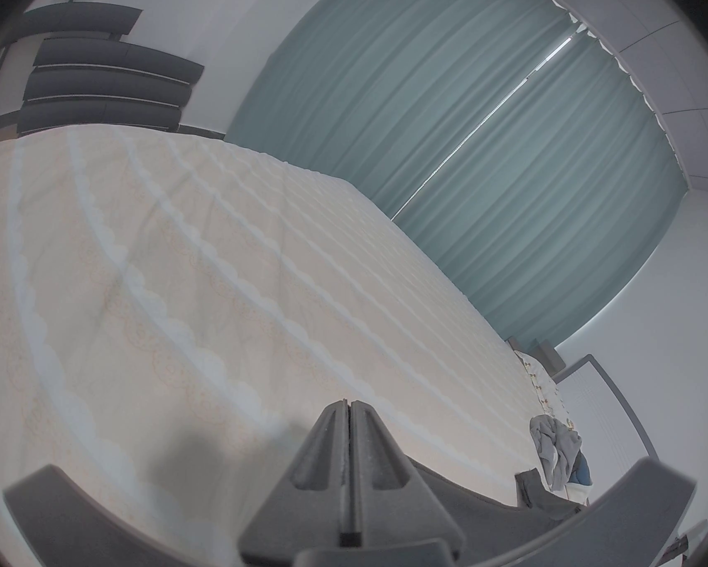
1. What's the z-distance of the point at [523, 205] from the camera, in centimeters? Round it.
116 centimeters.
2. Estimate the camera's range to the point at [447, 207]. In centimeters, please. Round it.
132 centimeters.
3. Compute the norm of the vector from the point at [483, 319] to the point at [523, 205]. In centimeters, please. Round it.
81 centimeters.
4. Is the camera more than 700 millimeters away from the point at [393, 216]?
Yes.
